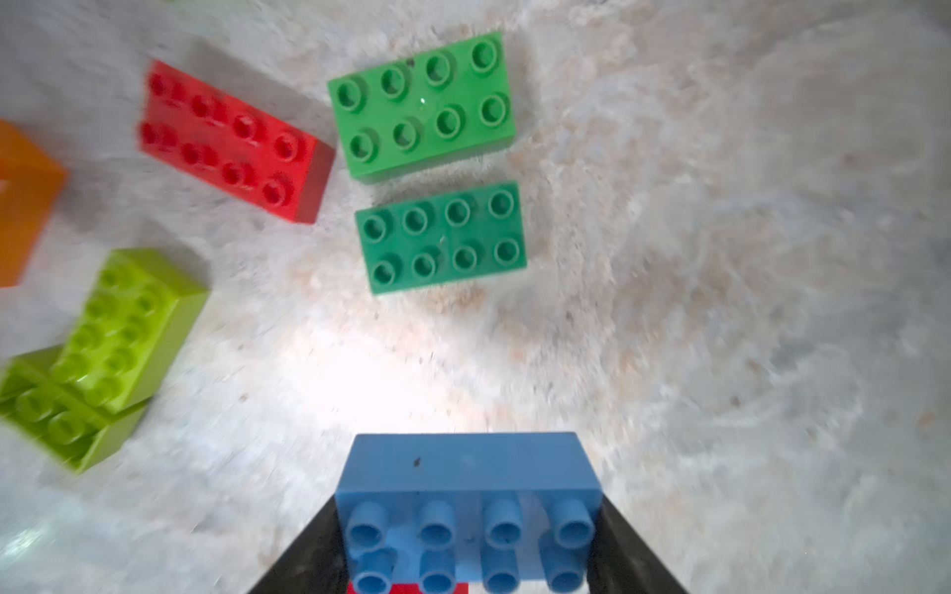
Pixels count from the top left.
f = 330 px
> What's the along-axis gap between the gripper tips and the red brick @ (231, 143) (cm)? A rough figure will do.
Approx. 9 centimeters.
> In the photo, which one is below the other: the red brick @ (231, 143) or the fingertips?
In the photo, the fingertips are below the red brick @ (231, 143).
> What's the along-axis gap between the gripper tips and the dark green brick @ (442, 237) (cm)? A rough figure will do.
Approx. 8 centimeters.
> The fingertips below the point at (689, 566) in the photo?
No.
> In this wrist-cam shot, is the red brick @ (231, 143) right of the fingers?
no
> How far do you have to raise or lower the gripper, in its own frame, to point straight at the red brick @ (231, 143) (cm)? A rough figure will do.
Shift 8 centimeters up.
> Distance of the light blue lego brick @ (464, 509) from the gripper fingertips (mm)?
My estimate: 19 millimeters.
